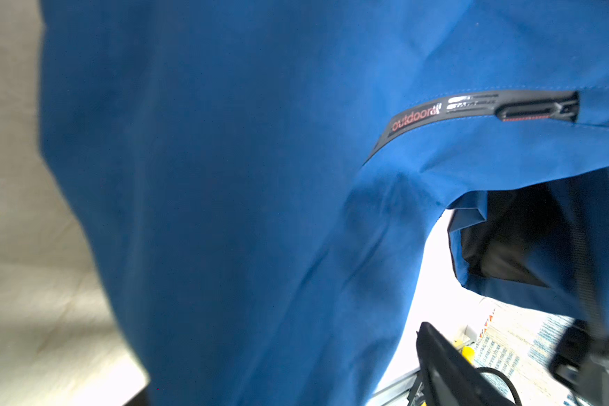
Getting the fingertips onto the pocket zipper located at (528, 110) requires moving 11 cm to the right, 7 cm up and 7 cm forward.
